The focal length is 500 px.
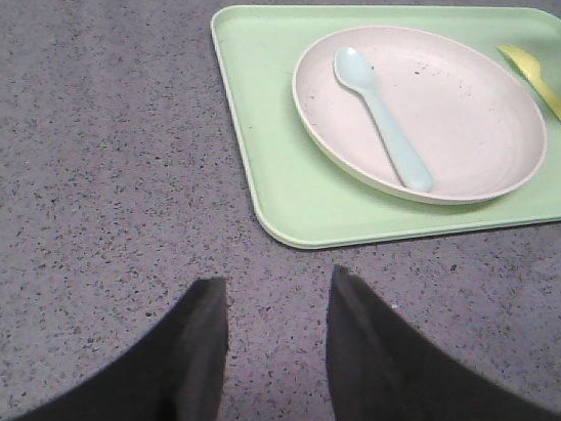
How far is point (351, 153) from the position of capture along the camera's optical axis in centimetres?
37.7

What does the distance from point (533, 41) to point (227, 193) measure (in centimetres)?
38.2

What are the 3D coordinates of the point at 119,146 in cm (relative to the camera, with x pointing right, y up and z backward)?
(-11.4, 4.5, -35.3)

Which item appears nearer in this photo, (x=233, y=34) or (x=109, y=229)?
(x=109, y=229)

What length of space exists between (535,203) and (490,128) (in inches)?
2.95

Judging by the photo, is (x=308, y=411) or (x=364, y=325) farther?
(x=308, y=411)

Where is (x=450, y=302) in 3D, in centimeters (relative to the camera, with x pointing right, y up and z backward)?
(10.6, -5.7, -31.7)

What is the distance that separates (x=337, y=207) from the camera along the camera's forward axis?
1.137 ft

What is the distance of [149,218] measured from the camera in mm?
321

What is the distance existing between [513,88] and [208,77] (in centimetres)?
25.4

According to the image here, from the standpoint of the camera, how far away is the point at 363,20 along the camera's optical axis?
19.49 inches

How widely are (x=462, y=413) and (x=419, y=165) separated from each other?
31.5cm

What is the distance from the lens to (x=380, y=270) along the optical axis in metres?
0.323

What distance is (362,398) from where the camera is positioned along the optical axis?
8.9 centimetres

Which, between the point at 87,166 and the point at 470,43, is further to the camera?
the point at 470,43

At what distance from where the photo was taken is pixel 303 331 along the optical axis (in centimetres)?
29.0

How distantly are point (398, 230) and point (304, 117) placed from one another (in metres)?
0.104

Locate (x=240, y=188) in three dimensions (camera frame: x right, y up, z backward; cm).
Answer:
(-2.8, 1.5, -34.6)

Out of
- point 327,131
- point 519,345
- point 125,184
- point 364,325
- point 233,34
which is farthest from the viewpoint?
point 233,34

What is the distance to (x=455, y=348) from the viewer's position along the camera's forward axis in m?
0.298

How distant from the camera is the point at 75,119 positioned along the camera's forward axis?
363 millimetres

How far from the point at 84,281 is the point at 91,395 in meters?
0.236

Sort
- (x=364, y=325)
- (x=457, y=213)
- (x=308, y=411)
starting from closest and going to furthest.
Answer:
(x=364, y=325) → (x=308, y=411) → (x=457, y=213)
